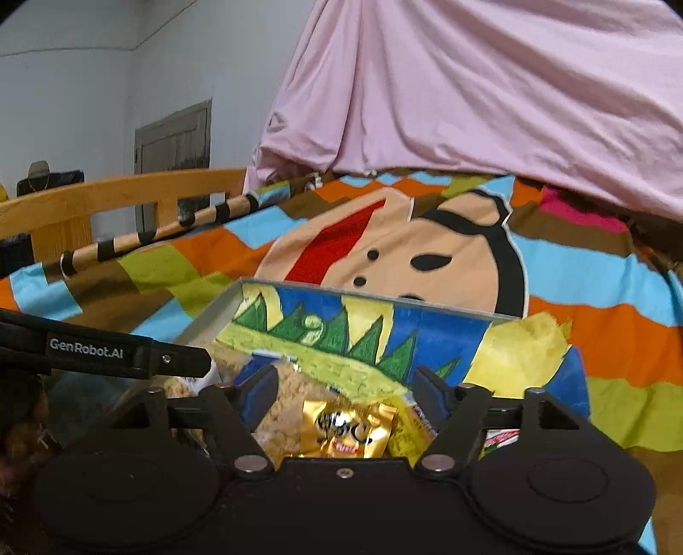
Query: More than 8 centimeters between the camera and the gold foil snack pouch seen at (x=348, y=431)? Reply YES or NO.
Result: YES.
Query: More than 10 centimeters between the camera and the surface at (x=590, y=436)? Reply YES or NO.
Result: NO.
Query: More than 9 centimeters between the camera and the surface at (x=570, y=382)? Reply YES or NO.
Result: YES.
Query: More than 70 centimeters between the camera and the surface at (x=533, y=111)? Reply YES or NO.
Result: NO.
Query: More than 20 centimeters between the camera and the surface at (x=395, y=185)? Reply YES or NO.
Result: YES.
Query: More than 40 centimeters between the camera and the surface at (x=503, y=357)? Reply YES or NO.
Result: NO.
